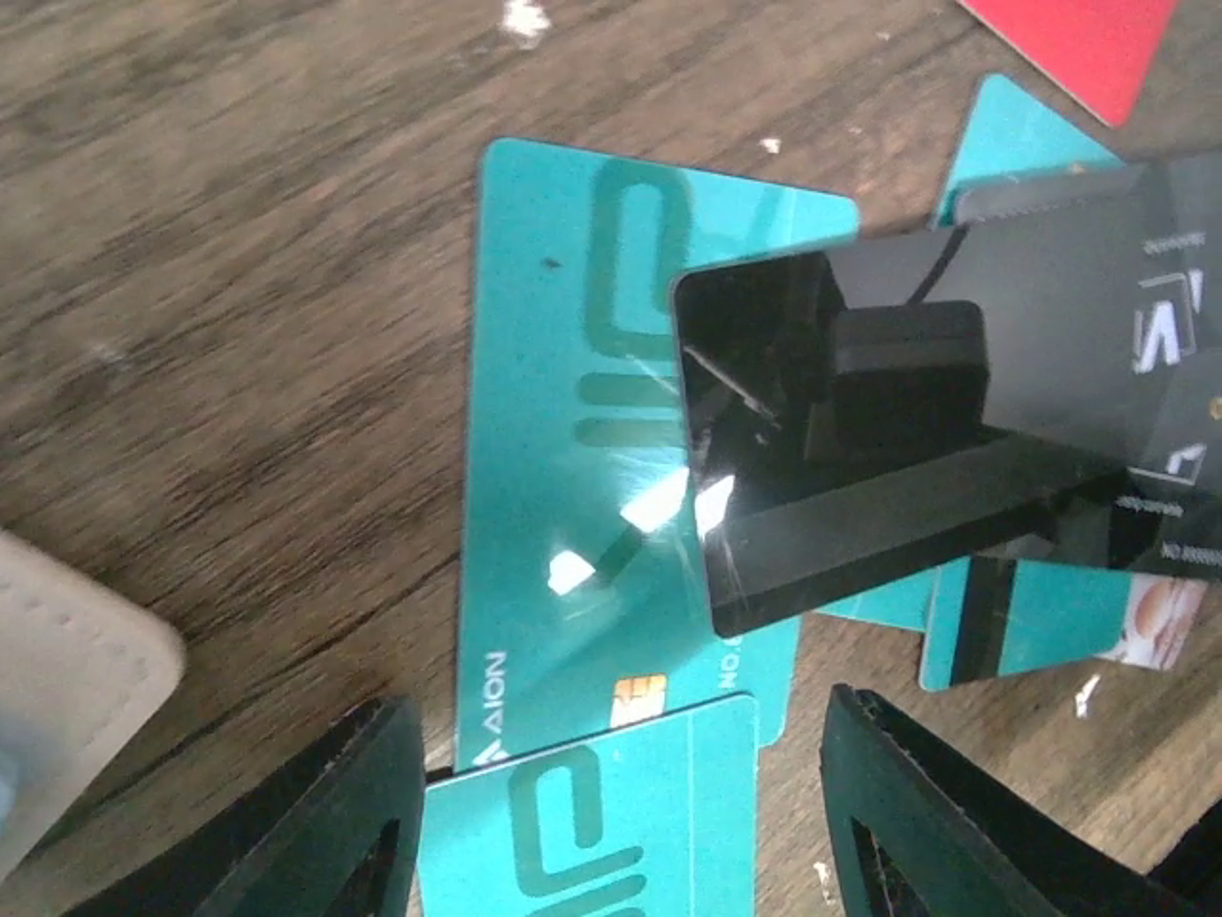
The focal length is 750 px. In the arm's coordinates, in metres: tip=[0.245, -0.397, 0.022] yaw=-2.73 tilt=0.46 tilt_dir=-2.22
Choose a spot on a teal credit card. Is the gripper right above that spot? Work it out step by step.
Teal credit card: at (631, 820)
Going straight down, the gripper lands at: (589, 693)
Error right in the picture ≈ 0.007 m
Error up in the picture ≈ -0.024 m
Picture right, in the arm's axes = (cos(yaw), sin(yaw)) = (cos(-2.73), sin(-2.73)) = (-0.916, -0.400)
Picture up, in the arm's axes = (-sin(yaw), cos(yaw)) = (0.400, -0.916)
Move = error right * picture right + error up * picture up = 0.007 * (-0.916, -0.400) + (-0.024) * (0.400, -0.916) = (-0.016, 0.019) m
Target = tip + move = (0.245, -0.397) + (-0.016, 0.019) = (0.229, -0.378) m
Length of the move = sqrt((-0.016)^2 + 0.019^2) = 0.025 m
Lined up (within 0.02 m)? 0.025 >= 0.02, so no
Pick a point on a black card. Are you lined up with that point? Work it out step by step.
Black card: at (913, 402)
Going straight down, the gripper lands at: (589, 693)
Error right in the picture ≈ 0.054 m
Error up in the picture ≈ 0.038 m
Picture right, in the arm's axes = (cos(yaw), sin(yaw)) = (cos(-2.73), sin(-2.73)) = (-0.916, -0.400)
Picture up, in the arm's axes = (-sin(yaw), cos(yaw)) = (0.400, -0.916)
Move = error right * picture right + error up * picture up = 0.054 * (-0.916, -0.400) + 0.038 * (0.400, -0.916) = (-0.034, -0.056) m
Target = tip + move = (0.245, -0.397) + (-0.034, -0.056) = (0.211, -0.453) m
Length of the move = sqrt((-0.034)^2 + (-0.056)^2) = 0.066 m
Lined up (within 0.02 m)? 0.066 >= 0.02, so no
